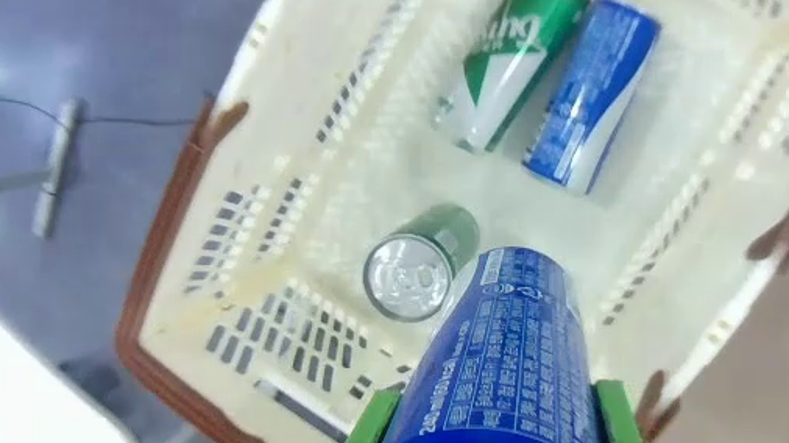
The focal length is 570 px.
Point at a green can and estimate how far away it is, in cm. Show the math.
Location: (415, 262)
Endpoints: (387, 236), (453, 281)
Size in pixels = √((453 − 387)² + (281 − 236)²) = 80 px
Actual size ≈ 4.3 cm
Distance = focal length × actual size / size in pixels = 570 × 4.3 / 80 = 30.6 cm
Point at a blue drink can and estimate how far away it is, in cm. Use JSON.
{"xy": [568, 153], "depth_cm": 35.5}
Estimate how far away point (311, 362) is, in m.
0.368
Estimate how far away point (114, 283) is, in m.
1.595
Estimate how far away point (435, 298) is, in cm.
30.9
